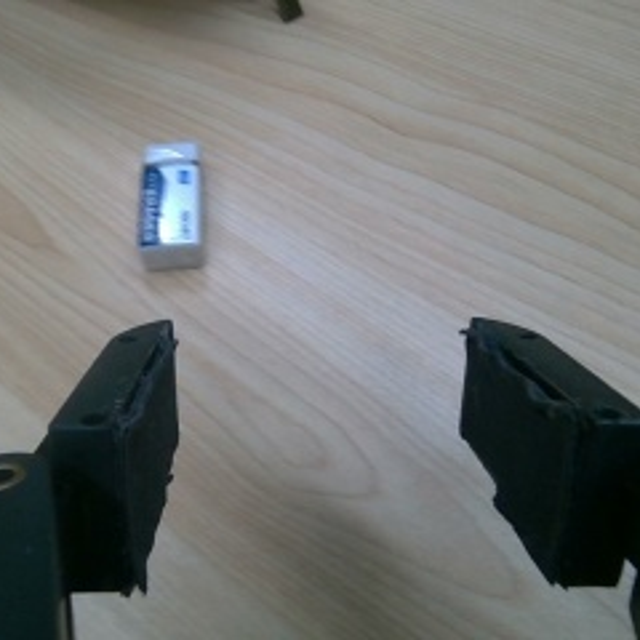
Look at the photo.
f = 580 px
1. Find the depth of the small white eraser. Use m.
~0.164 m
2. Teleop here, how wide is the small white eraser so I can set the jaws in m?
~0.017 m
